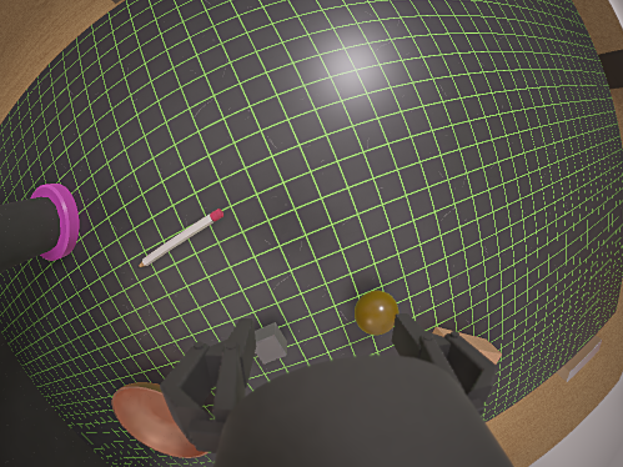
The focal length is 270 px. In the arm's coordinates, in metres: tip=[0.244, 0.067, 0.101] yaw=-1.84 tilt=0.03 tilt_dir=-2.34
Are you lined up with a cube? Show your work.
Cube: at (270, 344)
Spot straight below the gripper: (310, 267)
Error right in the image ≈ -0.041 m
Error up in the image ≈ -0.066 m
Image right, in the arm's axes = (cos(yaw), sin(yaw)) = (cos(-1.84), sin(-1.84)) = (-0.266, -0.964)
Image up, in the arm's axes = (-sin(yaw), cos(yaw)) = (0.964, -0.266)
Move = error right × image right + error up × image up = -0.041 × (-0.266, -0.964) + (-0.066) × (0.964, -0.266) = (-0.053, 0.057) m
Target = tip + move = (0.244, 0.067) + (-0.053, 0.057) = (0.191, 0.124) m
Length of the move = √((-0.053)² + 0.057²) = 0.078 m
Lined up (within 0.02 m)? 0.078 ≥ 0.02, so no
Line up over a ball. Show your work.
Ball: at (376, 312)
Spot straight below the gripper: (310, 267)
Error right in the image ≈ 0.054 m
Error up in the image ≈ -0.032 m
Image right, in the arm's axes = (cos(yaw), sin(yaw)) = (cos(-1.84), sin(-1.84)) = (-0.266, -0.964)
Image up, in the arm's axes = (-sin(yaw), cos(yaw)) = (0.964, -0.266)
Move = error right × image right + error up × image up = 0.054 × (-0.266, -0.964) + (-0.032) × (0.964, -0.266) = (-0.045, -0.044) m
Target = tip + move = (0.244, 0.067) + (-0.045, -0.044) = (0.199, 0.023) m
Length of the move = √((-0.045)² + (-0.044)²) = 0.063 m
Lined up already (within 0.02 m)? 0.063 ≥ 0.02, so no
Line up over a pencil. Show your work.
Pencil: at (182, 237)
Spot straight below the gripper: (310, 267)
Error right in the image ≈ -0.118 m
Error up in the image ≈ 0.035 m
Image right, in the arm's axes = (cos(yaw), sin(yaw)) = (cos(-1.84), sin(-1.84)) = (-0.266, -0.964)
Image up, in the arm's axes = (-sin(yaw), cos(yaw)) = (0.964, -0.266)
Move = error right × image right + error up × image up = -0.118 × (-0.266, -0.964) + 0.035 × (0.964, -0.266) = (0.065, 0.104) m
Target = tip + move = (0.244, 0.067) + (0.065, 0.104) = (0.309, 0.171) m
Length of the move = √(0.065² + 0.104²) = 0.123 m
Lined up already (within 0.02 m)? 0.123 ≥ 0.02, so no
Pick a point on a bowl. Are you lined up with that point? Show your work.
Bowl: at (151, 420)
Spot straight below the gripper: (310, 267)
Error right in the image ≈ -0.233 m
Error up in the image ≈ -0.226 m
Image right, in the arm's axes = (cos(yaw), sin(yaw)) = (cos(-1.84), sin(-1.84)) = (-0.266, -0.964)
Image up, in the arm's axes = (-sin(yaw), cos(yaw)) = (0.964, -0.266)
Move = error right × image right + error up × image up = -0.233 × (-0.266, -0.964) + (-0.226) × (0.964, -0.266) = (-0.156, 0.285) m
Target = tip + move = (0.244, 0.067) + (-0.156, 0.285) = (0.088, 0.352) m
Length of the move = √((-0.156)² + 0.285²) = 0.325 m
Lined up (within 0.02 m)? 0.325 ≥ 0.02, so no
